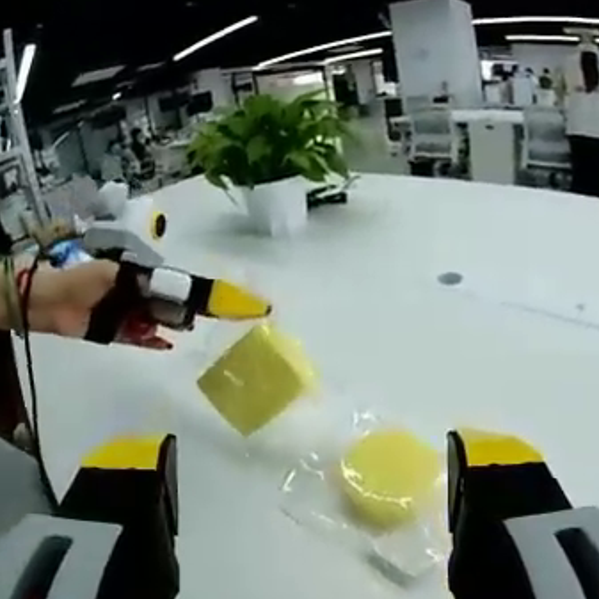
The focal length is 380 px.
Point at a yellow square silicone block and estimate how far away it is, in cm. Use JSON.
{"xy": [256, 375], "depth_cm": 29.9}
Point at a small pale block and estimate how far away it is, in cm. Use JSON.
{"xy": [407, 555], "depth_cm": 21.5}
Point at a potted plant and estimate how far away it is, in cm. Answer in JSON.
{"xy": [271, 146], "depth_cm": 74.7}
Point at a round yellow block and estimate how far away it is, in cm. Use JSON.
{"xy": [390, 470], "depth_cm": 25.3}
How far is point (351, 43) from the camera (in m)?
5.012
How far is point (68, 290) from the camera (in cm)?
27.7
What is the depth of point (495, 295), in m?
0.501
